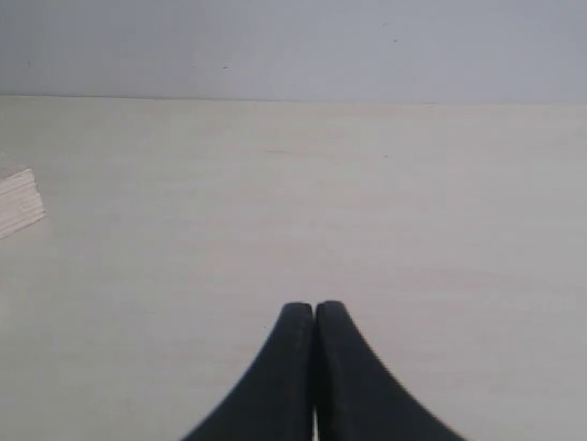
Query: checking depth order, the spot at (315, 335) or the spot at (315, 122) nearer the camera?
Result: The spot at (315, 335).
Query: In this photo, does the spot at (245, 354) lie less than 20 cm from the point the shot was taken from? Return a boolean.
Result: False
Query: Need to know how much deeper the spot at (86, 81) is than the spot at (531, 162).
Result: 13.8 cm.
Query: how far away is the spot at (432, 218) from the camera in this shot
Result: 46.3 cm.
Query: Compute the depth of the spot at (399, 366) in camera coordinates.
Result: 33.6 cm.
